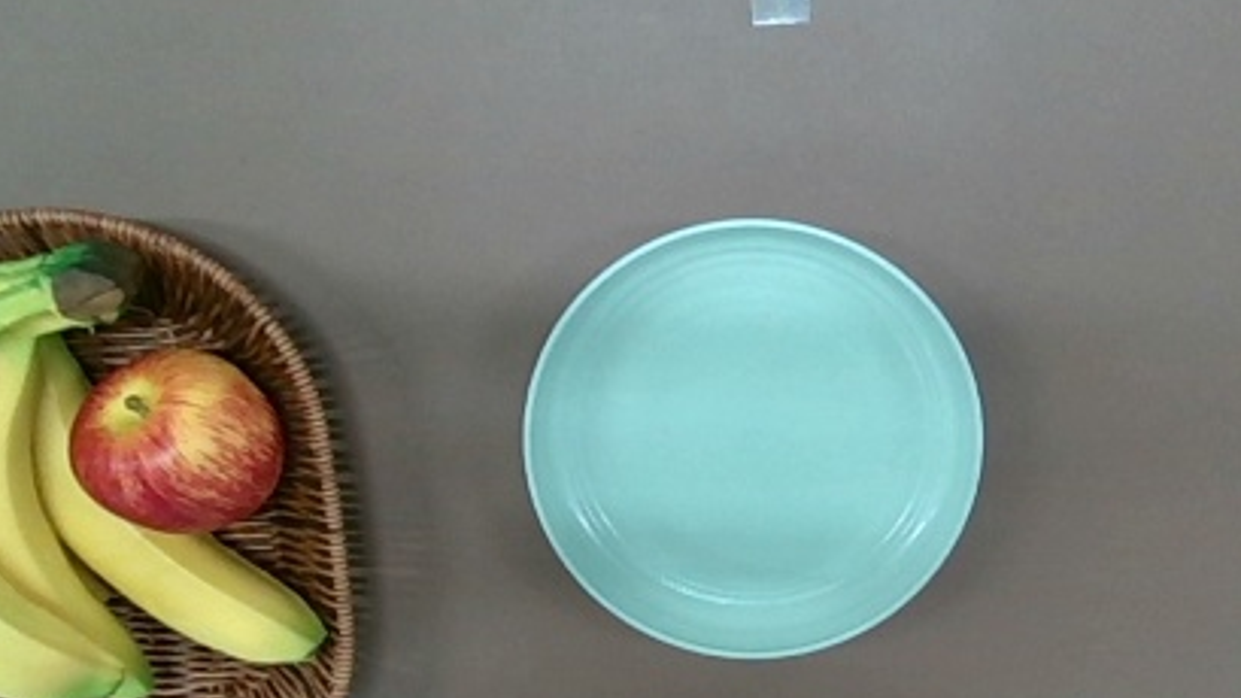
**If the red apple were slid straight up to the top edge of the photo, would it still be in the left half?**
Yes

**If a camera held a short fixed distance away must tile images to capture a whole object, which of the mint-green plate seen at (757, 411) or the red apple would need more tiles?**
The mint-green plate

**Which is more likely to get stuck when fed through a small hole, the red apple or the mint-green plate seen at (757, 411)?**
The mint-green plate

